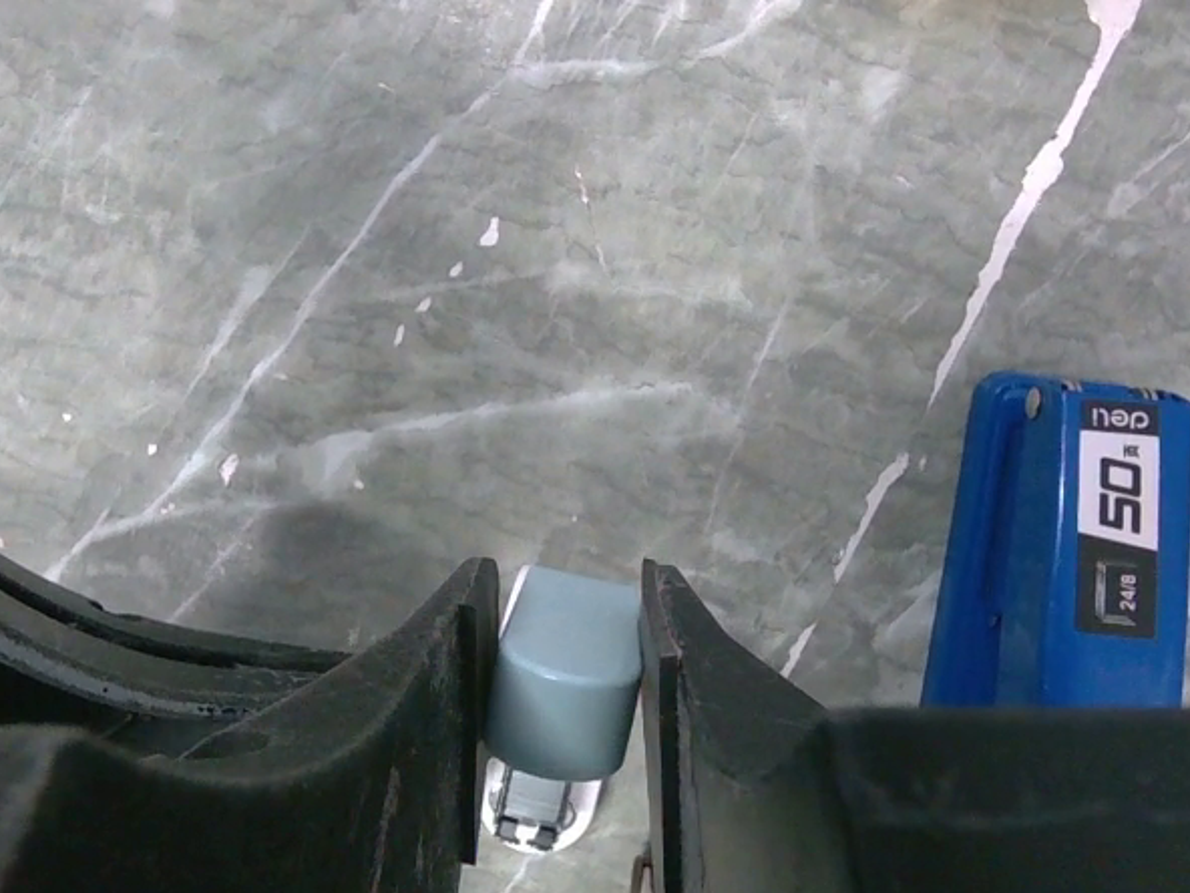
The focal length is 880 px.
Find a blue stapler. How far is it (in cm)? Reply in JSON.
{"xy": [1062, 612], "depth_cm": 14.5}
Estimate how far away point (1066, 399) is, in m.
0.15
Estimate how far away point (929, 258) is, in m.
0.18
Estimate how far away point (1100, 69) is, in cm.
17.4
